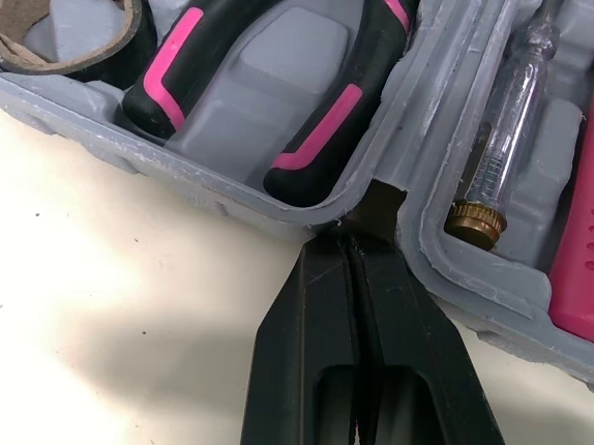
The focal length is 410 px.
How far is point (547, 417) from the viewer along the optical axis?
0.099 metres

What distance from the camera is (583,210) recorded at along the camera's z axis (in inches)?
3.36

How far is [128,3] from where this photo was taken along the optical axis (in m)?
0.103

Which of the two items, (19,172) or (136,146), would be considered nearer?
(136,146)

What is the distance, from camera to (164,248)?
0.363 feet

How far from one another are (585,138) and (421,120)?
4.6 centimetres

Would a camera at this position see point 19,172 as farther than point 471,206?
Yes

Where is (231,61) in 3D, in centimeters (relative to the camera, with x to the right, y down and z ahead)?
(-1.7, -4.2, 10.6)

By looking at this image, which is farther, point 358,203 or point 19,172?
point 19,172

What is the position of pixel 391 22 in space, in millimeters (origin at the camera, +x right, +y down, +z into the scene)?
(24, -50, 100)

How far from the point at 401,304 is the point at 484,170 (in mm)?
43

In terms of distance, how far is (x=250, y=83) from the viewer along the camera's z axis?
0.348 feet

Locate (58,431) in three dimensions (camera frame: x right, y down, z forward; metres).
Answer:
(-0.056, 0.049, 0.097)

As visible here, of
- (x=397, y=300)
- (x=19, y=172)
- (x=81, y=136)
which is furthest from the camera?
(x=19, y=172)

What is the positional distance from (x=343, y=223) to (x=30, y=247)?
3.41 inches

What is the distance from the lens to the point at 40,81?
0.091 m

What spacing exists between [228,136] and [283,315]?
0.053 metres

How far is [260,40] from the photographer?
108mm

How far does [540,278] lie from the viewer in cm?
7.7

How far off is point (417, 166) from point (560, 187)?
3.9 centimetres

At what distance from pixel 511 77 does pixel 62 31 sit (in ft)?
0.378

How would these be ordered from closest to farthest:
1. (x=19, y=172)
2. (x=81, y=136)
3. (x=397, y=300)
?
(x=397, y=300) < (x=81, y=136) < (x=19, y=172)

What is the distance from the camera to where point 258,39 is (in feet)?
0.353
